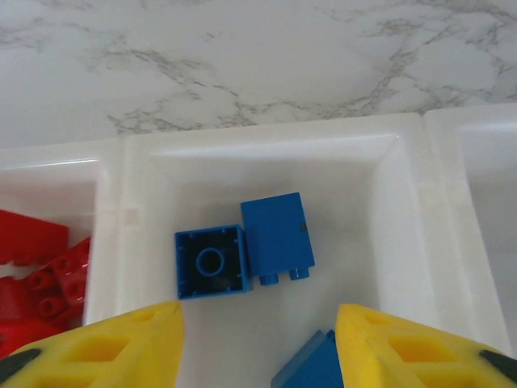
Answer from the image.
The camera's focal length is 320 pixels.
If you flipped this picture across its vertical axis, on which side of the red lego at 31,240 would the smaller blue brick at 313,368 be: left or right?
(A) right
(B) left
B

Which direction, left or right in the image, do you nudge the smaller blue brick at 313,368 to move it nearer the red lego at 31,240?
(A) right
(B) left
B

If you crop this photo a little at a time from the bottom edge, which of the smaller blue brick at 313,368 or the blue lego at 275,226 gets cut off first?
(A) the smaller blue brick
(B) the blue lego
A

